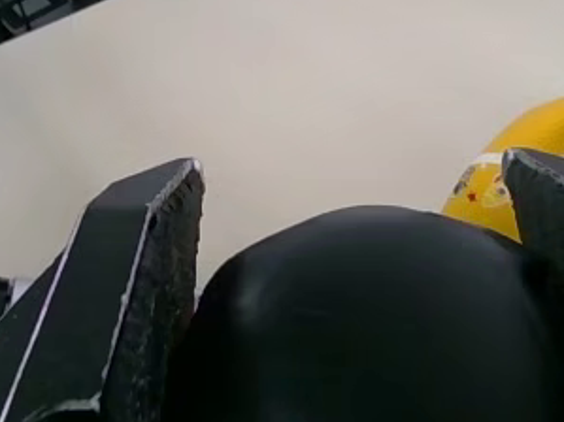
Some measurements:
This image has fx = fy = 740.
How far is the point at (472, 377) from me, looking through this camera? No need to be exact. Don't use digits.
Seven centimetres.
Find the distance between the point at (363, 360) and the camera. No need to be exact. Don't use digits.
Seven centimetres.
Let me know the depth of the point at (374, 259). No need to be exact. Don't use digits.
Eight centimetres.
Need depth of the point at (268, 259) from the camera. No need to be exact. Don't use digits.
Nine centimetres.
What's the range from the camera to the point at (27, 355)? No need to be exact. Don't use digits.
Six centimetres.
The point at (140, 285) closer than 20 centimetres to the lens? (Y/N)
Y.
